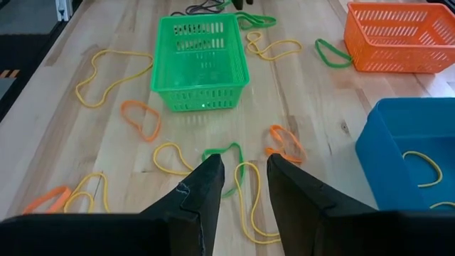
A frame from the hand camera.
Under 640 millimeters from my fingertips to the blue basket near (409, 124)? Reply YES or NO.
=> YES
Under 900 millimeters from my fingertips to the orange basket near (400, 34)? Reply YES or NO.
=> YES
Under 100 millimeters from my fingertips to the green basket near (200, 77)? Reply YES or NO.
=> NO
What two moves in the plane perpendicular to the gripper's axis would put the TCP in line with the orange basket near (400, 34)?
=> right: 289 millimeters, up: 65 millimeters
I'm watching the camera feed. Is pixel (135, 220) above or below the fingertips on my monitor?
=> below
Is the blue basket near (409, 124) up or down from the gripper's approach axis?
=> down
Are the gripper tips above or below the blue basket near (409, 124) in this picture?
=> below
